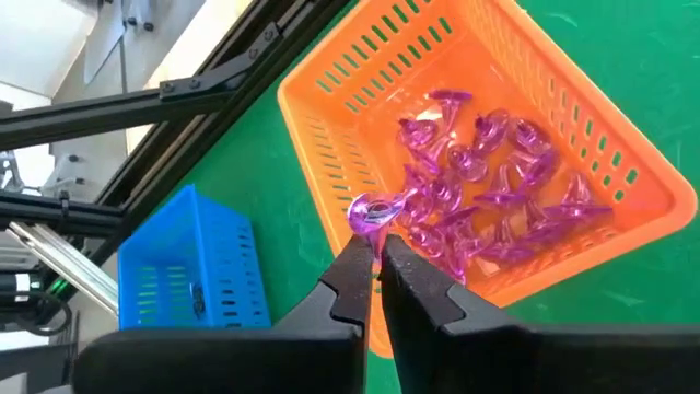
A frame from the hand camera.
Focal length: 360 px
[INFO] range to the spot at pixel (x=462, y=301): 6.6 cm
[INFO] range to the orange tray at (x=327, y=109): 21.8 cm
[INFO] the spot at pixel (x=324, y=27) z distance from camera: 27.4 cm
